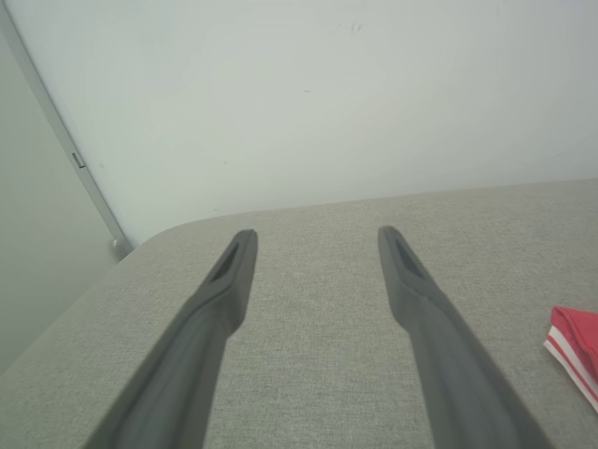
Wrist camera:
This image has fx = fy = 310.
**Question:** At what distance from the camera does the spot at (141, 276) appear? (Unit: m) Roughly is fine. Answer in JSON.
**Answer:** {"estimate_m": 0.42}

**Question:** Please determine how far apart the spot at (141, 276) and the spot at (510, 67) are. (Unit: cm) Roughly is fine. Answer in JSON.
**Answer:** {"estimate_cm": 68}

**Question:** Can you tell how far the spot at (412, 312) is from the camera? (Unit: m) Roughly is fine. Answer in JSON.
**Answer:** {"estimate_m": 0.07}

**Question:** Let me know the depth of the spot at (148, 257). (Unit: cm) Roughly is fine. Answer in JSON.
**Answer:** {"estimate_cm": 47}

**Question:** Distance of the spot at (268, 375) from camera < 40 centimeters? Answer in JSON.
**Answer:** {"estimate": true}

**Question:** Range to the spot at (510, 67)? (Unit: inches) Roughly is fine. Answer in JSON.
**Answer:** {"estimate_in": 19}

